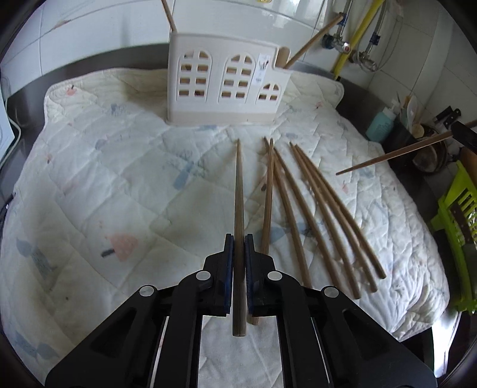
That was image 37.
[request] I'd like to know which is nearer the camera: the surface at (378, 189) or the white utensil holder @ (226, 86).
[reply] The white utensil holder @ (226, 86).
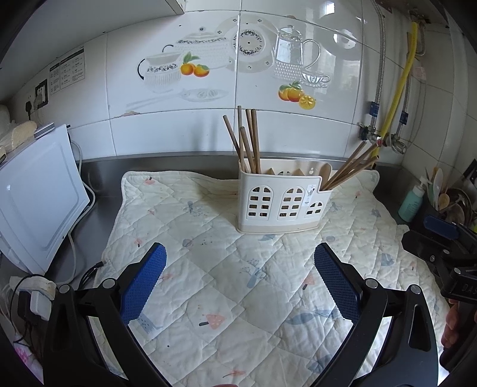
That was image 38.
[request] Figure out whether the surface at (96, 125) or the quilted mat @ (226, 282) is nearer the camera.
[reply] The quilted mat @ (226, 282).
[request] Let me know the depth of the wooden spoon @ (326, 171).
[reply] 14.5 inches.
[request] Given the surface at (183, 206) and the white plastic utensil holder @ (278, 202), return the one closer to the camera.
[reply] The white plastic utensil holder @ (278, 202).
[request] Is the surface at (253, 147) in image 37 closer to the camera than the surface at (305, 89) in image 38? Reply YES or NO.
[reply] YES.
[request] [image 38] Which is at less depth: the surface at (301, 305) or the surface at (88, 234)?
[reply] The surface at (301, 305).
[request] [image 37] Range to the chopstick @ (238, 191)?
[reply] 6.4 inches.
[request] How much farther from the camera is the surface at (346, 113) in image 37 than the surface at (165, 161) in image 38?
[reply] 3.7 inches.
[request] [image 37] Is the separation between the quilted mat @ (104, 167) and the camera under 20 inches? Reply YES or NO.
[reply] YES.
